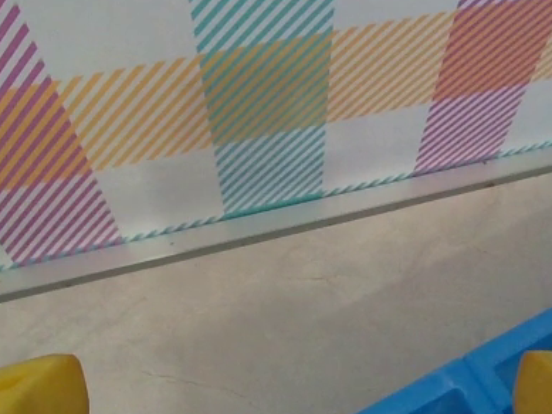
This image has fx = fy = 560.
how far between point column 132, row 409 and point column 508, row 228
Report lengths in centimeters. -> 32.2cm
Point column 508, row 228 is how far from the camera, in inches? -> 18.1in
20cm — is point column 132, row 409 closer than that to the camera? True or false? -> false
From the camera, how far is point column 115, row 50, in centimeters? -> 32.2cm
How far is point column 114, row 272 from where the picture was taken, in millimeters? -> 461mm
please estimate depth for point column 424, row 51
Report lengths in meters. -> 0.386m
